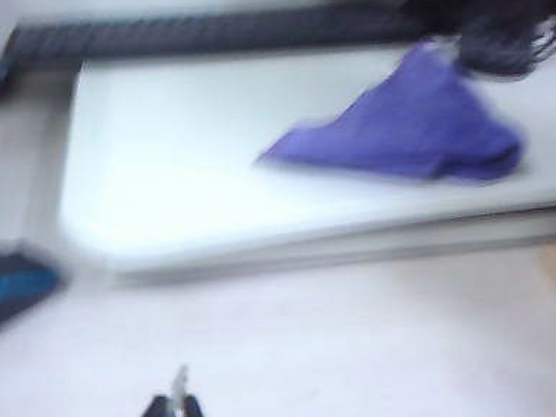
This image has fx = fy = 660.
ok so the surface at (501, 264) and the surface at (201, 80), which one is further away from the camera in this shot surface at (201, 80)
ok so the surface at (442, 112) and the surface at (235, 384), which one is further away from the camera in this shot surface at (442, 112)
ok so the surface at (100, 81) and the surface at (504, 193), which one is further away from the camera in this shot surface at (100, 81)
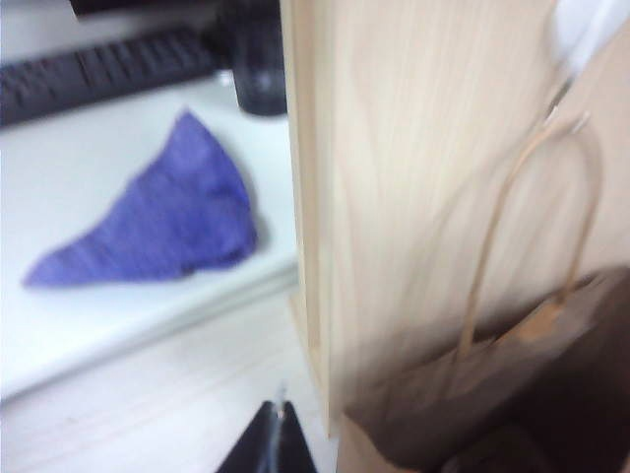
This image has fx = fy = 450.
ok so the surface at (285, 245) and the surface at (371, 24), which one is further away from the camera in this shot surface at (285, 245)
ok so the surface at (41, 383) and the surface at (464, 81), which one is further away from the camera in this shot surface at (41, 383)
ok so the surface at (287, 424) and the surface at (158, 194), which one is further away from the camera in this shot surface at (158, 194)
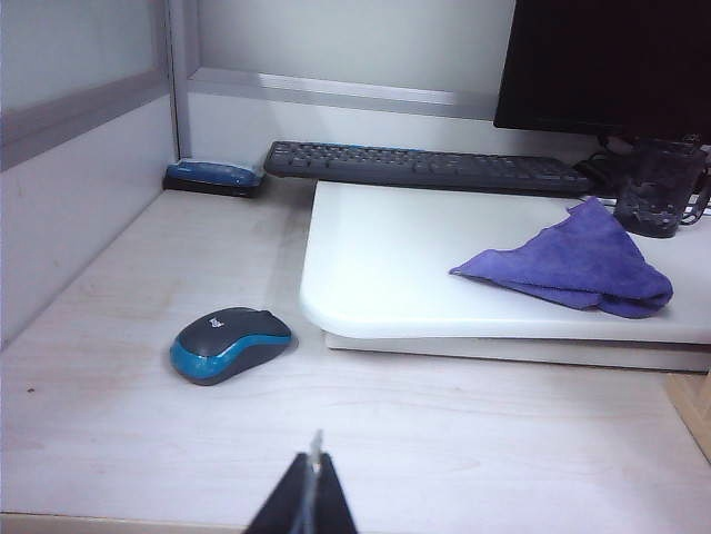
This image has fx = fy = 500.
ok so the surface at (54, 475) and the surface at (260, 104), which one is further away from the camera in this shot surface at (260, 104)
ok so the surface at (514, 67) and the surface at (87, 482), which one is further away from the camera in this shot surface at (514, 67)
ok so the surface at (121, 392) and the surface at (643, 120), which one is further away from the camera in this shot surface at (643, 120)
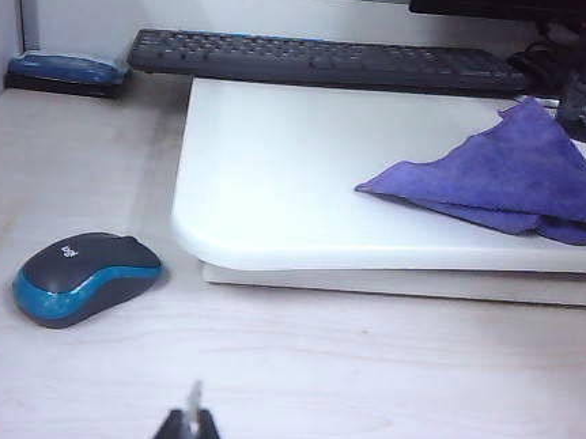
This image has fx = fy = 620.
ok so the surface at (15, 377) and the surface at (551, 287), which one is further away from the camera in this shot surface at (551, 287)
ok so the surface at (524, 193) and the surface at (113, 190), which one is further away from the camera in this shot surface at (113, 190)
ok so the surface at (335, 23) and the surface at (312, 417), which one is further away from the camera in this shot surface at (335, 23)
